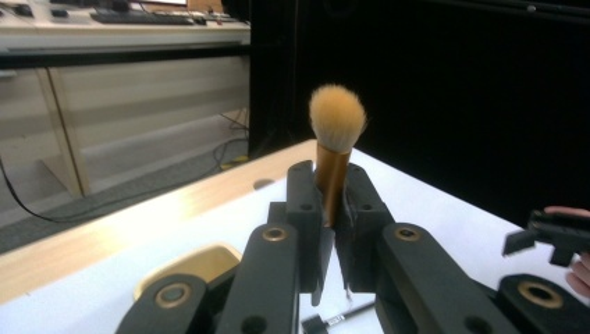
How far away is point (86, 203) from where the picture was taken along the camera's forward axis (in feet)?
4.489

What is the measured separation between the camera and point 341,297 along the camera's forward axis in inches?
14.06

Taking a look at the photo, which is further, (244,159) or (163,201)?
(244,159)

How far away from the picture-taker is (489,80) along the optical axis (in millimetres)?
974

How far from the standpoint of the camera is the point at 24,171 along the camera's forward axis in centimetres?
135.0

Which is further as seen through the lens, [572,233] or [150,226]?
[150,226]

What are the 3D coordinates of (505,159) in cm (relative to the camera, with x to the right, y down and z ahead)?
(70.7, -2.6, 100.7)

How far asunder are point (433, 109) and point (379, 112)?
0.215 metres

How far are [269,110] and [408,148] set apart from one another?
0.697m

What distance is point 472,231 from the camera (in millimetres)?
498

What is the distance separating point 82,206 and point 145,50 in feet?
2.744

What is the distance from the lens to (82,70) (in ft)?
3.842

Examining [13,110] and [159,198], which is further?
[13,110]

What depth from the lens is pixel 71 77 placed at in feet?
3.780

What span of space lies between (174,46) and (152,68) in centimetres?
38.7

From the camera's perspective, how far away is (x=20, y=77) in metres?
1.029

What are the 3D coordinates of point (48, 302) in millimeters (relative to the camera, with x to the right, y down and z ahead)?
(-249, 136, 301)
